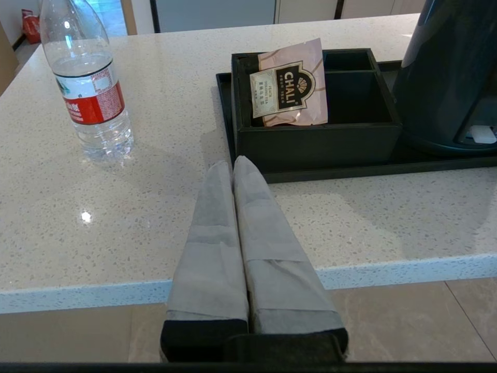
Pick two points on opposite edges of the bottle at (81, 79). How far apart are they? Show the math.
True span ≈ 5.9 cm
Endpoints: (58, 87), (114, 69)
Span in pixels = √((114 - 58)² + (87 - 69)²) = 59 px
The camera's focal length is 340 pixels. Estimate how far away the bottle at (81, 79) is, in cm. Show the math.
Distance from the camera = focal length × true span / span in pixels = 340 × 5.9 / 59 = 34.0 cm
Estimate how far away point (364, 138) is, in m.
0.338
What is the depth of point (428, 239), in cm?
31.0
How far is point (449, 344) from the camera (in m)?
1.103
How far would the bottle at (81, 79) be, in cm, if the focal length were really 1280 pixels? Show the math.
Distance from the camera = focal length × true span / span in pixels = 1280 × 5.9 / 59 = 128.0 cm
